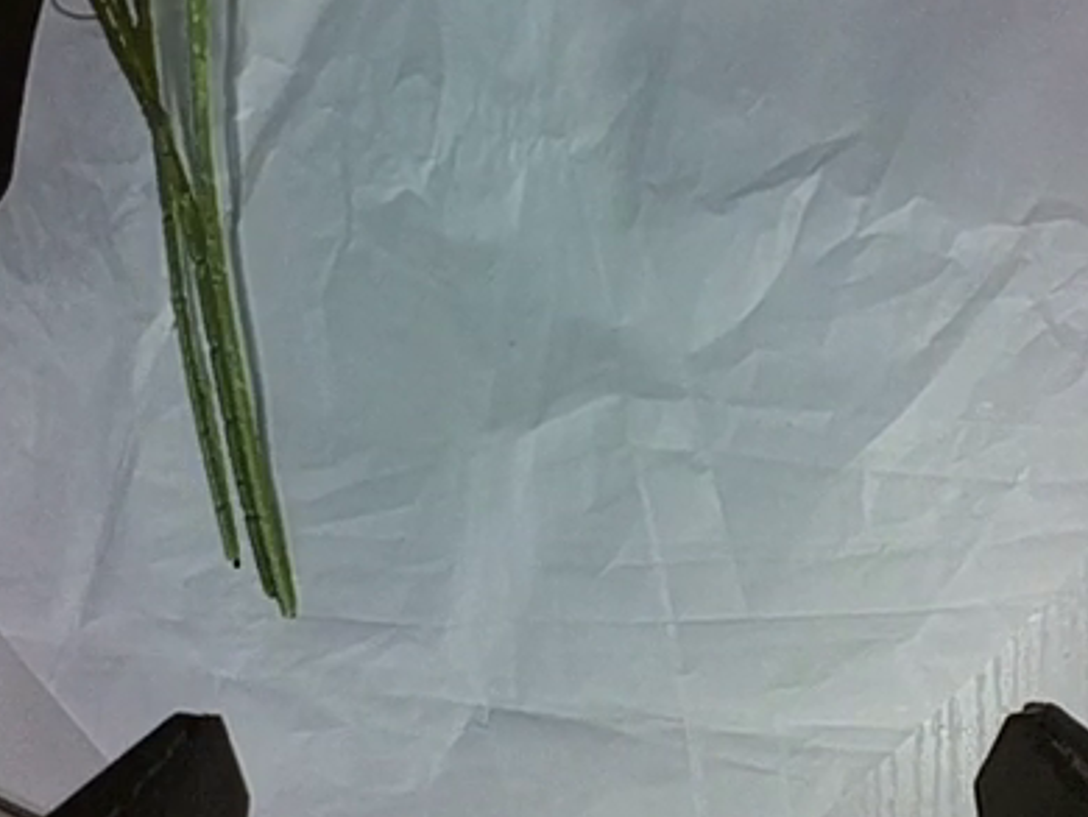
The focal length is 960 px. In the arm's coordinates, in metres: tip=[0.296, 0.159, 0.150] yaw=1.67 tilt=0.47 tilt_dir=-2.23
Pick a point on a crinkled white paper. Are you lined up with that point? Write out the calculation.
Crinkled white paper: pixel (855, 179)
Spot straight below the gripper: (833, 412)
Gap right in the image ~ 0.005 m
Gap up in the image ~ 0.058 m
Image right, in the arm's axes = (cos(yaw), sin(yaw)) = (cos(1.67), sin(1.67)) = (-0.099, 0.995)
Image up, in the arm's axes = (-sin(yaw), cos(yaw)) = (-0.995, -0.099)
Move = gap right * image right + gap up * image up = 0.005 * (-0.099, 0.995) + 0.058 * (-0.995, -0.099) = (-0.058, -0.001) m
Goal = tip + move = (0.296, 0.159) + (-0.058, -0.001) = (0.238, 0.158) m
Length of the move = sqrt((-0.058)**2 + (-0.001)**2) = 0.058 m
Lined up (within 0.02 m)? 0.058 >= 0.02, so no
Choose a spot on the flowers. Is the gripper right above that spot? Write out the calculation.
Flowers: pixel (199, 151)
Spot straight below the gripper: (833, 412)
Gap right in the image ~ -0.198 m
Gap up in the image ~ 0.069 m
Image right, in the arm's axes = (cos(yaw), sin(yaw)) = (cos(1.67), sin(1.67)) = (-0.099, 0.995)
Image up, in the arm's axes = (-sin(yaw), cos(yaw)) = (-0.995, -0.099)
Move = gap right * image right + gap up * image up = -0.198 * (-0.099, 0.995) + 0.069 * (-0.995, -0.099) = (-0.049, -0.204) m
Goal = tip + move = (0.296, 0.159) + (-0.049, -0.204) = (0.247, -0.045) m
Length of the move = sqrt((-0.049)**2 + (-0.204)**2) = 0.210 m
Lined up (within 0.02 m)? 0.210 >= 0.02, so no
